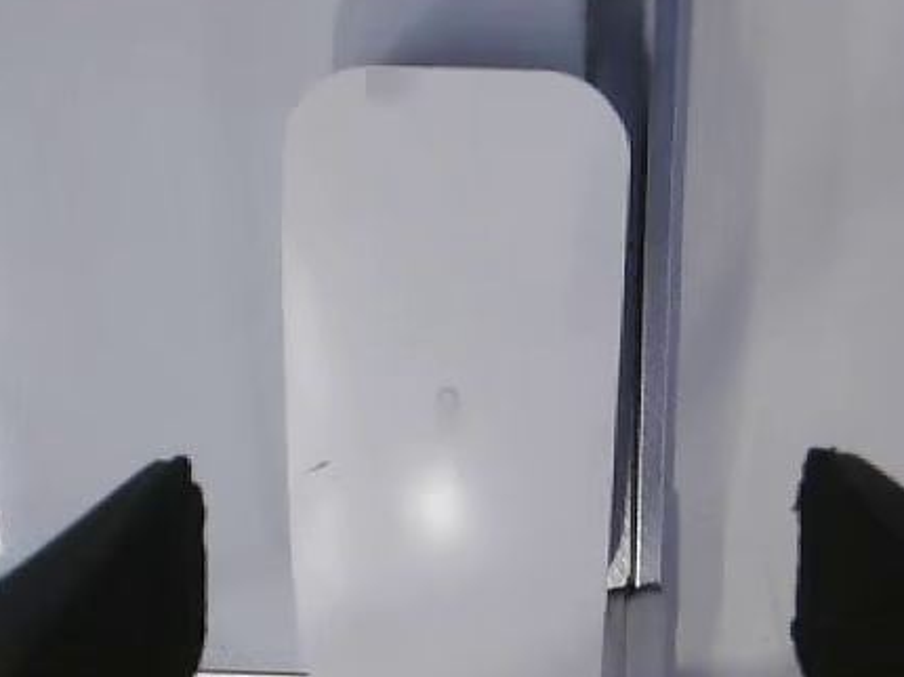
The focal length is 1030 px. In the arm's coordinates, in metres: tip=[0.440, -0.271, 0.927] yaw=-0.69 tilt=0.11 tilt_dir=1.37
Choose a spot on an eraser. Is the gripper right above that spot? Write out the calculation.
Eraser: pixel (455, 396)
Going straight down, the gripper lands at: (508, 318)
Offset right in the picture ≈ -0.010 m
Offset up in the picture ≈ -0.015 m
Picture right, in the arm's axes = (cos(yaw), sin(yaw)) = (cos(-0.69), sin(-0.69)) = (0.771, -0.637)
Picture up, in the arm's axes = (-sin(yaw), cos(yaw)) = (0.637, 0.771)
Move = offset right × picture right + offset up × picture up = -0.010 × (0.771, -0.637) + (-0.015) × (0.637, 0.771) = (-0.017, -0.005) m
New position = tip + move = (0.440, -0.271) + (-0.017, -0.005) = (0.423, -0.276) m
Length of the move = √((-0.017)² + (-0.005)²) = 0.018 m
Lined up (within 0.02 m)? 0.018 < 0.02, so yes
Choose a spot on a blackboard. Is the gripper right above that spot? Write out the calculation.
Blackboard: pixel (80, 257)
Going straight down, the gripper lands at: (508, 318)
Offset right in the picture ≈ -0.096 m
Offset up in the picture ≈ -0.001 m
Picture right, in the arm's axes = (cos(yaw), sin(yaw)) = (cos(-0.69), sin(-0.69)) = (0.771, -0.637)
Picture up, in the arm's axes = (-sin(yaw), cos(yaw)) = (0.637, 0.771)
Move = offset right × picture right + offset up × picture up = -0.096 × (0.771, -0.637) + (-0.001) × (0.637, 0.771) = (-0.075, 0.060) m
New position = tip + move = (0.440, -0.271) + (-0.075, 0.060) = (0.365, -0.211) m
Length of the move = √((-0.075)² + 0.060²) = 0.096 m
Lined up (within 0.02 m)? 0.096 ≥ 0.02, so no
